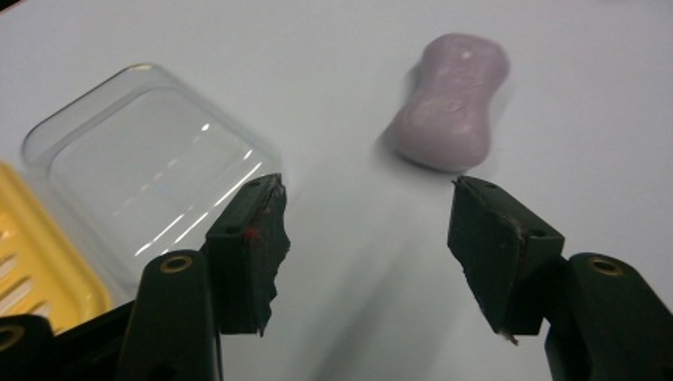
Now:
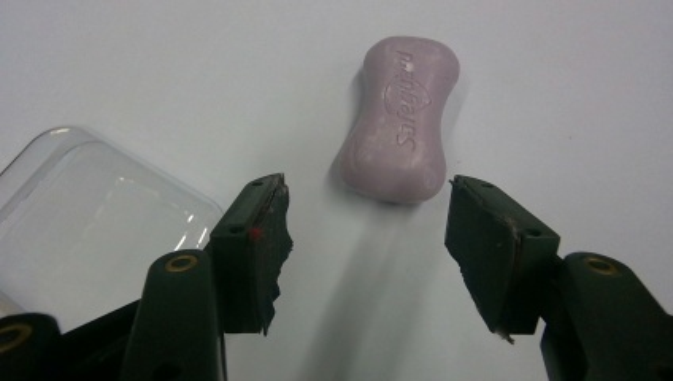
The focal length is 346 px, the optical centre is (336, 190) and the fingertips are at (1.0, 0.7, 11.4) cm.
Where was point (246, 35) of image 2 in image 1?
[319, 25]
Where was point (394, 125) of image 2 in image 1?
[448, 96]
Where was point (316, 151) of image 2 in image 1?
[369, 121]
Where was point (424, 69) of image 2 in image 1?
[480, 58]
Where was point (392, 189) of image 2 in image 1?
[440, 151]
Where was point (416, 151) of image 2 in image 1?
[467, 119]
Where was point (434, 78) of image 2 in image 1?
[488, 66]
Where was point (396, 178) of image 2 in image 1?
[444, 141]
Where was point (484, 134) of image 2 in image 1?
[527, 130]
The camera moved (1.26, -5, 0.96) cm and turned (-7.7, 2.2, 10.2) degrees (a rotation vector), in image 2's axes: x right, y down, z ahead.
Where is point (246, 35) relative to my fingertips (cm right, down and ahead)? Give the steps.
Same point in image 1: (319, 25)
Lens distortion: small
Corrected for the turn = (319, 25) rotated by (7.7, -2.2, -10.2) degrees = (268, -30)
Shift in y = -30 - 35 = -65 px
Pixels from centre = -30 - 190 = -220 px
Depth = (focal length · move down - pixels from centre · move ahead) / shift = (346 · (-5) - (-220) · 0.96) / (-65) = (-1730 - (-211.2)) / (-65) = -1518.8 / (-65) = 23.4 cm
Right of the camera = (x - centre x) · depth / focal length = (246 - 336) · 23.4 / 346 = -6.1 cm
Down from the camera = (y - centre y) · depth / focal length = (35 - 190) · 23.4 / 346 = -10.5 cm
Offset = (right, down, depth) - fingertips = (-6.1, -10.5, 23.4) - (1.0, 0.7, 11.4) = (-7.1, -11.2, 12.0) cm
If I closed now, would that point be between the fingertips? no
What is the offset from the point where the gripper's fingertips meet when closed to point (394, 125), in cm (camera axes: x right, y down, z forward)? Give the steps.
Same point in image 1: (448, 96)
Lens distortion: small
Corrected for the turn = (448, 96) rotated by (7.7, -2.2, -10.2) degrees = (416, 27)
Shift in y = 27 - 125 = -98 px
Pixels from centre = 27 - 190 = -163 px
Depth = (focal length · move down - pixels from centre · move ahead) / shift = (346 · (-5) - (-163) · 0.96) / (-98) = (-1730 - (-156.48)) / (-98) = -1573.52 / (-98) = 16.1 cm
Right of the camera = (x - centre x) · depth / focal length = (394 - 336) · 16.1 / 346 = 2.7 cm
Down from the camera = (y - centre y) · depth / focal length = (125 - 190) · 16.1 / 346 = -3.0 cm
Offset = (right, down, depth) - fingertips = (2.7, -3.0, 16.1) - (1.0, 0.7, 11.4) = (1.7, -3.7, 4.7) cm
If I closed now, would that point be between the fingertips? no
